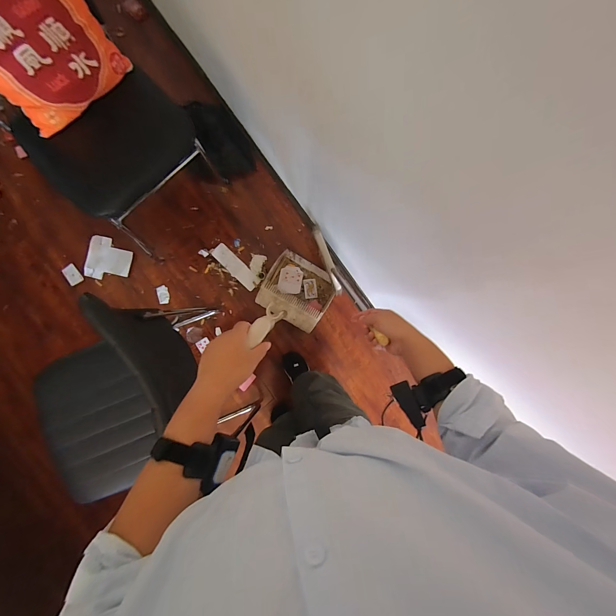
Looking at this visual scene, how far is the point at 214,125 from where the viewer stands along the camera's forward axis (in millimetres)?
1171

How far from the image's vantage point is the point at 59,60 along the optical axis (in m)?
0.706

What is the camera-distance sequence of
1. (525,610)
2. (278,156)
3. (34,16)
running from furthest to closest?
(278,156)
(34,16)
(525,610)

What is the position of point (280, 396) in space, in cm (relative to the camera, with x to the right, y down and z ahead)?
(-11.6, 38.1, 124.1)

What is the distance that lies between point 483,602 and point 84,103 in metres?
1.196

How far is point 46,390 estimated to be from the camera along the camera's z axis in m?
0.801

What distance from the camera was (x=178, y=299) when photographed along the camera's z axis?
1.207 m

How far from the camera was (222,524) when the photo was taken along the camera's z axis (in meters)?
0.235

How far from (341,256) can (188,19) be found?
1015 mm

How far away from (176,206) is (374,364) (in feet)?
3.491

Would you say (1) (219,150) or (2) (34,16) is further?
(1) (219,150)

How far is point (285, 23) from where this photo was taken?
2.244 feet

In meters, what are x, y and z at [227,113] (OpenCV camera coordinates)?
(-0.324, -0.788, 1.173)

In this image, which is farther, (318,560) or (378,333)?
(378,333)

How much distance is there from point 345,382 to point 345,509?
3.509 feet

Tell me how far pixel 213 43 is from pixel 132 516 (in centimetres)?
133.6

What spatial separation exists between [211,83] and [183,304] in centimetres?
89.5

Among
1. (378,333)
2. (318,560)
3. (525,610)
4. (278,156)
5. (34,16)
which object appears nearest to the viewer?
(525,610)

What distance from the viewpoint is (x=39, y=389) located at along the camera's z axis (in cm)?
80.0

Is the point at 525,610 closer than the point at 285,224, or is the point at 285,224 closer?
the point at 525,610

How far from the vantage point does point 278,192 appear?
4.123 ft

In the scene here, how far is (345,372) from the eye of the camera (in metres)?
1.259

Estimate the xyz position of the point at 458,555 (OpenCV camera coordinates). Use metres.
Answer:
(0.087, 0.143, 0.167)
